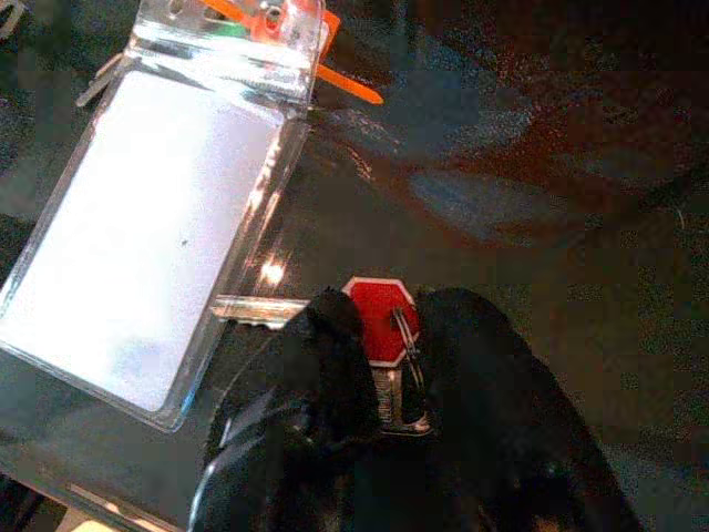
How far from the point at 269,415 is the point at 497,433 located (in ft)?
0.105

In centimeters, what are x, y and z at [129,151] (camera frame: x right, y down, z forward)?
(-6.2, -3.0, 12.3)

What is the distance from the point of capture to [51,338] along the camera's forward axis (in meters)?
0.112

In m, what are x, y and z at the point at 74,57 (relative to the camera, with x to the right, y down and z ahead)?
(-0.101, -0.073, 0.161)

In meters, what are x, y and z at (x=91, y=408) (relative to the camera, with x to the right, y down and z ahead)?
(-0.069, 0.038, 0.116)

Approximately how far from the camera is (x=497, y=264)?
0.120 metres

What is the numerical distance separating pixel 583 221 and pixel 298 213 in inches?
3.07

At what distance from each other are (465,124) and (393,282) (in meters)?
0.053

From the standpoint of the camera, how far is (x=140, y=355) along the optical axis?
109 millimetres

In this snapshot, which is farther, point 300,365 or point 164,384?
point 164,384

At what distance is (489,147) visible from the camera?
0.416 ft

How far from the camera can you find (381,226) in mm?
124

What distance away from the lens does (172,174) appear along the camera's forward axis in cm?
11.9

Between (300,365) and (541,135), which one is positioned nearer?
(300,365)

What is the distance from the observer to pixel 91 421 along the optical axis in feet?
0.381

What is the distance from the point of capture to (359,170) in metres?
0.129

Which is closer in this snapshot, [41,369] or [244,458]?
[244,458]

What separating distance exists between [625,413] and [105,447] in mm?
130

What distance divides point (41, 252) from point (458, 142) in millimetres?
117

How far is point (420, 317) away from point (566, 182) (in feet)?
0.208

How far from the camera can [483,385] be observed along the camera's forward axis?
67 millimetres
